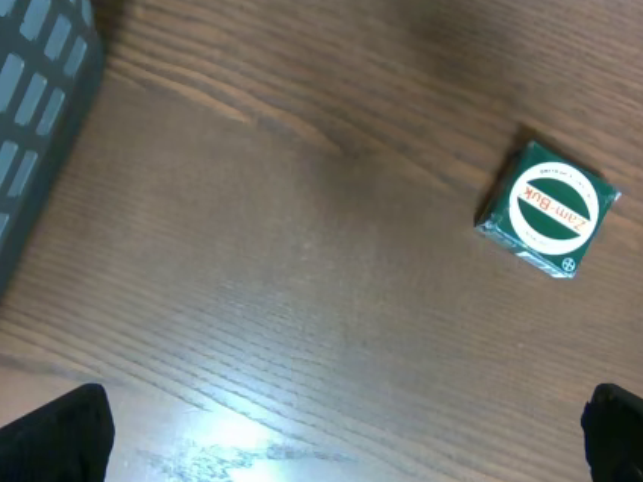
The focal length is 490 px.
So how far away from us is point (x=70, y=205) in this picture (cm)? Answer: 31.6cm
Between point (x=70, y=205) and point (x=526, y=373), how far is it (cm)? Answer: 30.9cm
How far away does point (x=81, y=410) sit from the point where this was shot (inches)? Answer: 3.5in
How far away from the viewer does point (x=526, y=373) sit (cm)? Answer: 30.9cm
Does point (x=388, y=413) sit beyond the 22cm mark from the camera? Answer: yes
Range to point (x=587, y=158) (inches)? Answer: 12.6in
